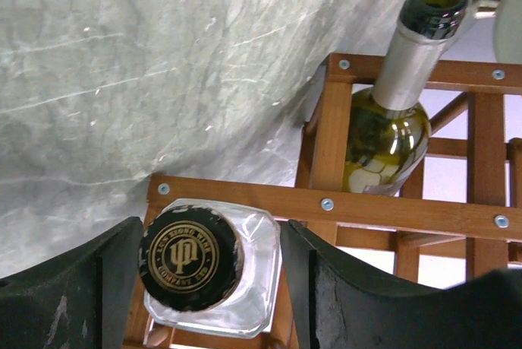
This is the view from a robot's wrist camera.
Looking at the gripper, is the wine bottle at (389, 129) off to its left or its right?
right
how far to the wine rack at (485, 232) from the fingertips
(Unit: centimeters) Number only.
17.0
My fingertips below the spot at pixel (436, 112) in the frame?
yes
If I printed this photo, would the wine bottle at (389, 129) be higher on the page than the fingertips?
yes
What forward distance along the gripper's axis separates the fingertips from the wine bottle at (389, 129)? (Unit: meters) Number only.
0.094
